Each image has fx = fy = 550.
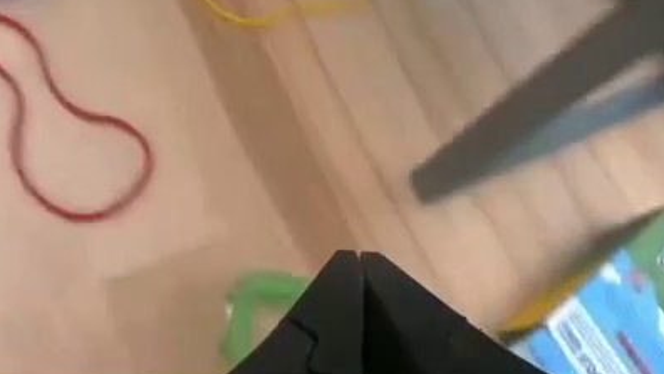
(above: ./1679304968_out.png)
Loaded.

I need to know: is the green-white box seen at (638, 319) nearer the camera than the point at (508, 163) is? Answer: yes
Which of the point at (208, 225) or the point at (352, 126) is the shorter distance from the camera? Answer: point at (208, 225)
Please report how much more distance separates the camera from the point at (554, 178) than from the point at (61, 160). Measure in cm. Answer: 7.7
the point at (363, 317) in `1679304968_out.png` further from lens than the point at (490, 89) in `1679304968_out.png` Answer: no
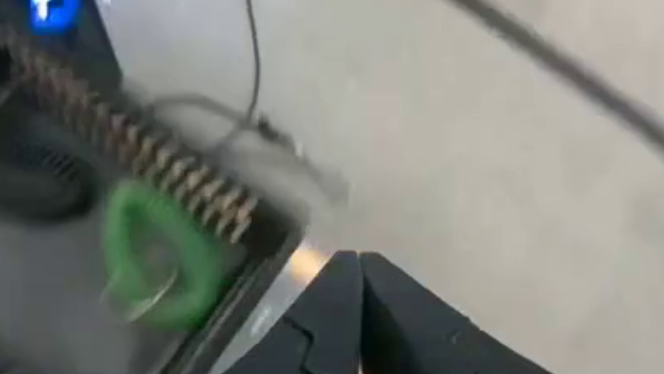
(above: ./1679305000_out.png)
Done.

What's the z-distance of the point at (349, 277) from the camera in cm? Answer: 9.1
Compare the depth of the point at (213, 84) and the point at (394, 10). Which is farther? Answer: point at (394, 10)
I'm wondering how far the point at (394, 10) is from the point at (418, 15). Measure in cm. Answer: 2.5
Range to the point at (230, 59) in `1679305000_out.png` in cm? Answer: 45.7
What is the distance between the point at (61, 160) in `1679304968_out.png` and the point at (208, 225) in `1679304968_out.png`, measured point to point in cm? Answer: 5.5
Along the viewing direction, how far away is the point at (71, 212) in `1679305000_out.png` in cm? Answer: 21.4
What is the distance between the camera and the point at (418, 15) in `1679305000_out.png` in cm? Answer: 54.6
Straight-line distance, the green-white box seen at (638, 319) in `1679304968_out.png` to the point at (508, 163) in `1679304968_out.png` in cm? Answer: 8.3
